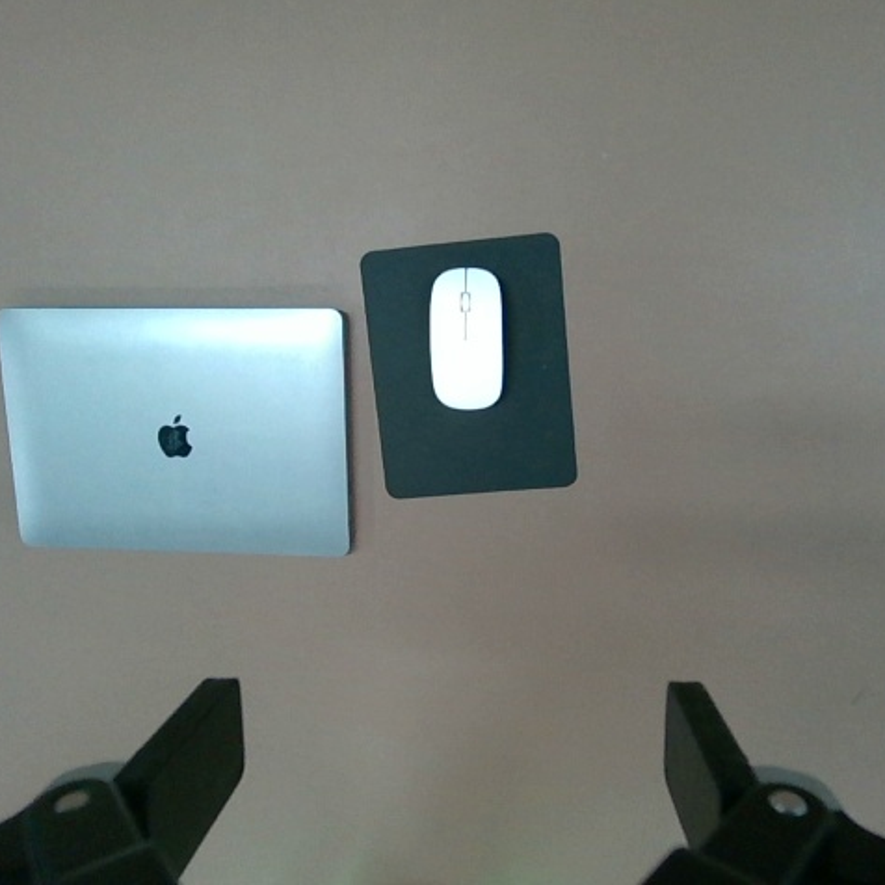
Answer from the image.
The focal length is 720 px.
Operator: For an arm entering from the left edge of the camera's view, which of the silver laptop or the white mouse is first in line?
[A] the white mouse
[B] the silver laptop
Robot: [B] the silver laptop
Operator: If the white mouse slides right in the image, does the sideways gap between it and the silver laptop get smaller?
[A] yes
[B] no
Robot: [B] no
